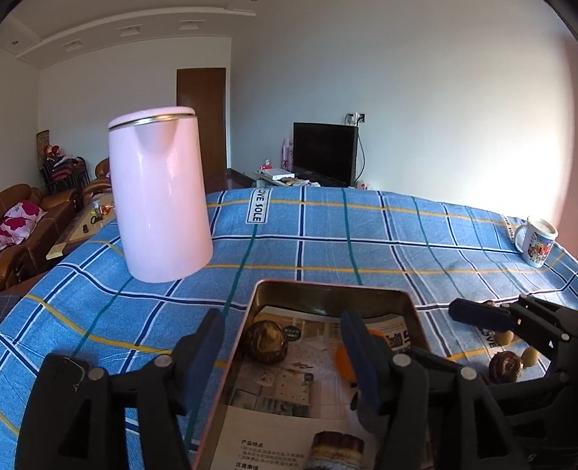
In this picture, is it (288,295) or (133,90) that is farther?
(133,90)

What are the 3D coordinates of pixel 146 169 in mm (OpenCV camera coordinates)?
(-156, -75, 228)

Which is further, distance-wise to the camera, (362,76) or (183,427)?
(362,76)

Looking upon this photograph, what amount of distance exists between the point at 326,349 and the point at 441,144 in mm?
1406

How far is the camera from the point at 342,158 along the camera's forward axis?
1.644m

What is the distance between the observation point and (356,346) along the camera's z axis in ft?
0.300

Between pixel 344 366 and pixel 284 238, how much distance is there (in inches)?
9.67

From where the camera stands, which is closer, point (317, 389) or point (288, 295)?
point (317, 389)

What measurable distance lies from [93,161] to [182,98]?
1.803 metres

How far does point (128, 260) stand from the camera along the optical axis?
274 mm

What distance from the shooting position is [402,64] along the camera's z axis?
1.144 metres

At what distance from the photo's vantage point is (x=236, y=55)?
124.82 inches

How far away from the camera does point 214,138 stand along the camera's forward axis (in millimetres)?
3965

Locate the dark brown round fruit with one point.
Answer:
(266, 342)

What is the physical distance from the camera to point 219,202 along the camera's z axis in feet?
1.439

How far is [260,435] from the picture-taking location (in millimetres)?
124

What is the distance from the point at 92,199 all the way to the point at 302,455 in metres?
3.316

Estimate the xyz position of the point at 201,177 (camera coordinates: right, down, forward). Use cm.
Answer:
(-11.7, -7.8, 30.3)
